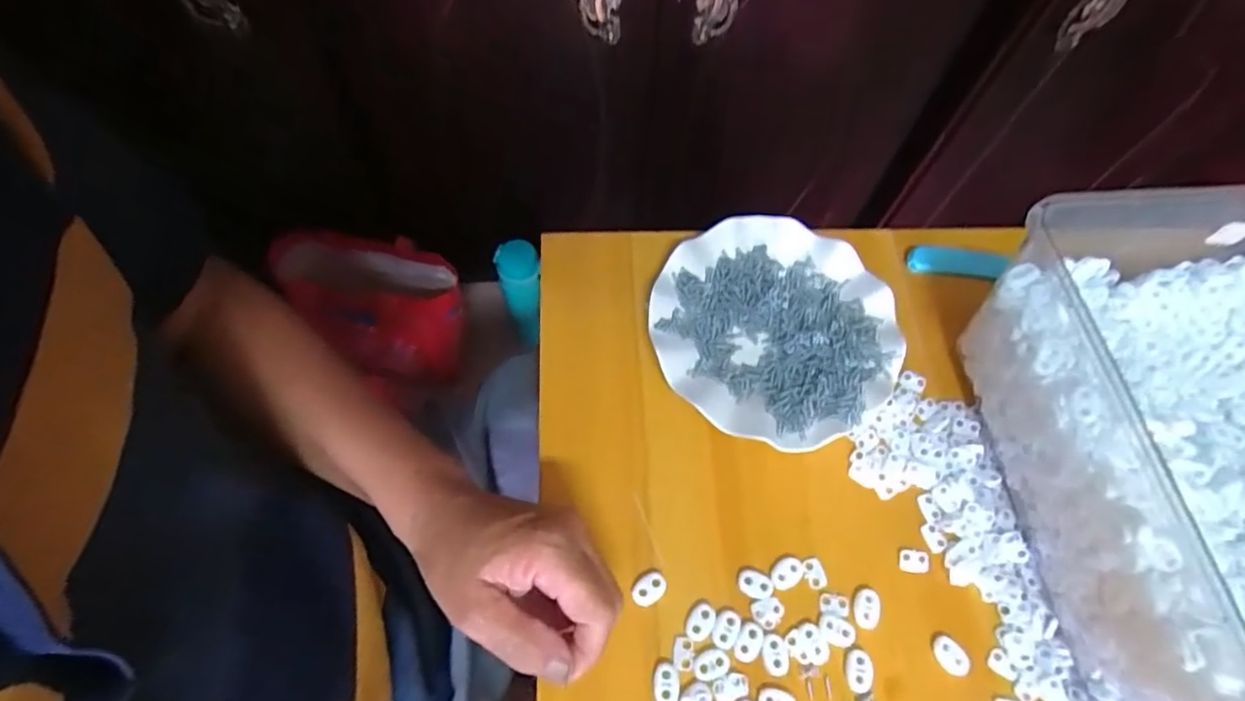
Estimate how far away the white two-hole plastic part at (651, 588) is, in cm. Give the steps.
Edge pixels: (649, 571), (648, 607)
Physical size: about 2.3 cm
Apparent size = sqrt((649 - 648)^2 + (607 - 571)^2) = 36 px
Focal length: about 600 px
Distance = focal length * physical size / apparent size = 600 * 2.3 / 36 = 38.3 cm
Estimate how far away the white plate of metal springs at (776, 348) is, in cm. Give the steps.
Edge pixels: (649, 335), (903, 335)
Physical size: about 19.2 cm
Apparent size = 903 - 649 = 254 px
Distance = focal length * physical size / apparent size = 600 * 19.2 / 254 = 45.4 cm
